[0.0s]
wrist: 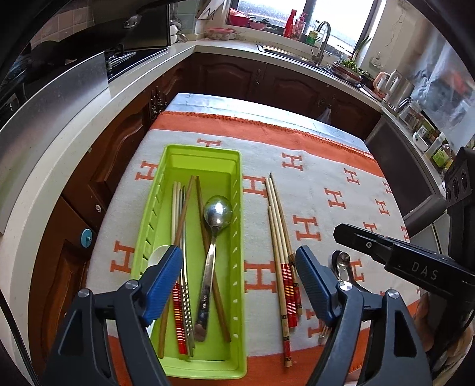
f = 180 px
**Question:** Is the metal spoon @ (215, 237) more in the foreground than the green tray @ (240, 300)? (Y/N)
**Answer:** N

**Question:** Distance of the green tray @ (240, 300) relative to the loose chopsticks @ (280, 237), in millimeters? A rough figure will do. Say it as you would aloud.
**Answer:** one hundred twenty millimetres

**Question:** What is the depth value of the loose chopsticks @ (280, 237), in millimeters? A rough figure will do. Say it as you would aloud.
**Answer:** two hundred fifty-six millimetres

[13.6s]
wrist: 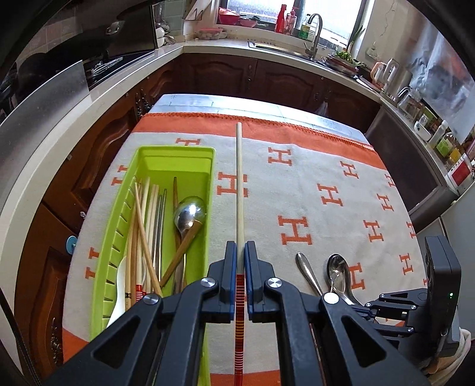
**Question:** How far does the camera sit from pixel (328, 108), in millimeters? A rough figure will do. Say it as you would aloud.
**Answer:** eight hundred seven millimetres

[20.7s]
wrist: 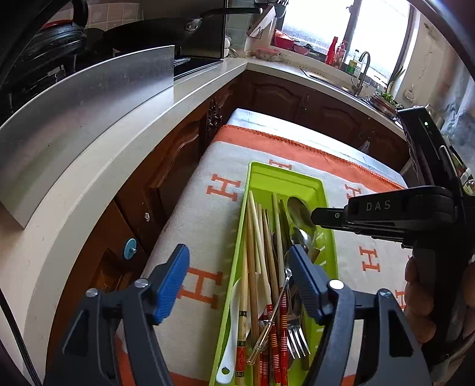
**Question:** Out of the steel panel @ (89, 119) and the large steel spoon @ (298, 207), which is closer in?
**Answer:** the steel panel

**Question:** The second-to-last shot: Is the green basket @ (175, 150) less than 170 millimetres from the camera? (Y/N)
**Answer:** N

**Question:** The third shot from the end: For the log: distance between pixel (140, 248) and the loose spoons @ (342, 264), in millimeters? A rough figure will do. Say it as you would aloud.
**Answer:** two hundred eighty-two millimetres

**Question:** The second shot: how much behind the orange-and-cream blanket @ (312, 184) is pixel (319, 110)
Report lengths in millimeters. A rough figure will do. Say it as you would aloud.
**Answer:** five hundred thirteen millimetres

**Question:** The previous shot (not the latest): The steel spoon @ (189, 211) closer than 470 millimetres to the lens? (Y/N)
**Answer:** Y

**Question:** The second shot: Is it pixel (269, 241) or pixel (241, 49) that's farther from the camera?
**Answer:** pixel (241, 49)

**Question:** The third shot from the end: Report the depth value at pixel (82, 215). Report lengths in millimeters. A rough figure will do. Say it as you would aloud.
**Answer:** two hundred forty-three millimetres

